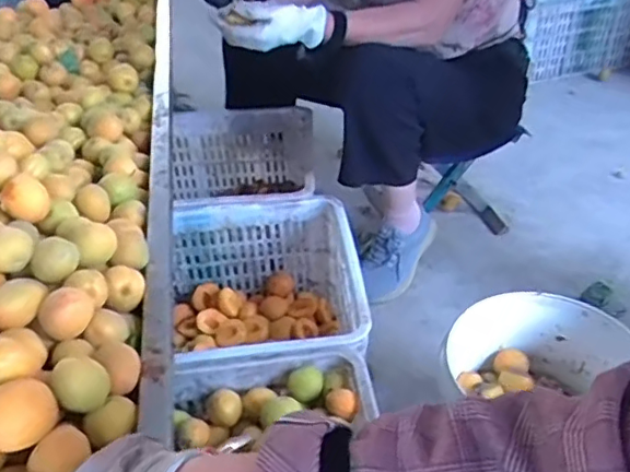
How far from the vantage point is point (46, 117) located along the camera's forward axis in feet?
2.969

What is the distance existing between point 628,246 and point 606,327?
0.395m

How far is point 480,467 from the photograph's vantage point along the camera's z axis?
33.2cm

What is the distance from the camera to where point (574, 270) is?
44.71 inches

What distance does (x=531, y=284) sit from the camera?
46.10 inches

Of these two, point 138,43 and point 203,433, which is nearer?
point 203,433

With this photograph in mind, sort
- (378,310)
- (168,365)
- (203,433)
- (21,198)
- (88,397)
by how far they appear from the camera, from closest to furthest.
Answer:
(88,397)
(168,365)
(21,198)
(203,433)
(378,310)

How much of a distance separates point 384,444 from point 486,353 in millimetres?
618

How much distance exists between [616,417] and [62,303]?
0.468 m

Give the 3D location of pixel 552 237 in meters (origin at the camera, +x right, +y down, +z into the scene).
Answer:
(0.451, 0.003, 1.218)

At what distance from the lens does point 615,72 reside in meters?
1.378

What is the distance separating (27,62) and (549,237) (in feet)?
3.291

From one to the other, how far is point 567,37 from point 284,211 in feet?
2.354

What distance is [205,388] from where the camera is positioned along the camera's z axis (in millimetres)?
825

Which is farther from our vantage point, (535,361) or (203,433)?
(535,361)

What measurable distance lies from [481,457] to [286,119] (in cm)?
101.7

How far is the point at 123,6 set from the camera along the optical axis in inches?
56.52

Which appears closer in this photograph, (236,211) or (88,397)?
(88,397)

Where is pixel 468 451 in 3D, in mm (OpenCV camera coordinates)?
(80, 113, 336)

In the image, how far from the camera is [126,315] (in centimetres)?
63.2

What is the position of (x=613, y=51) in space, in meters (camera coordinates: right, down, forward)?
(0.629, -0.389, 1.355)

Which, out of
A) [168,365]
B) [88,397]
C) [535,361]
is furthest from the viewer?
[535,361]

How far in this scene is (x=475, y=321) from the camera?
904mm
